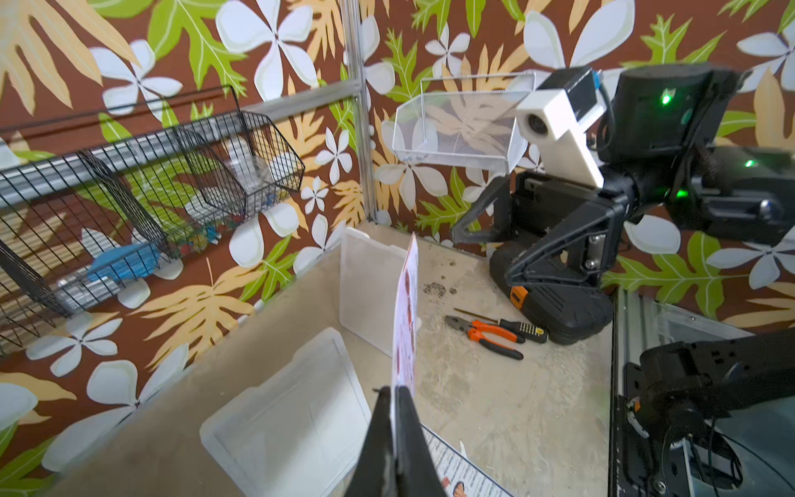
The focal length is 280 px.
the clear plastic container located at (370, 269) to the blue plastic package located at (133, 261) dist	33.6 cm
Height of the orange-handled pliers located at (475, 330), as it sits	1.9 cm
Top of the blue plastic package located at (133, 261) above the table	30.7 cm
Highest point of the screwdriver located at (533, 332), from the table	2.6 cm
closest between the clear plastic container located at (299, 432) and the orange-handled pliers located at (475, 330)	The clear plastic container
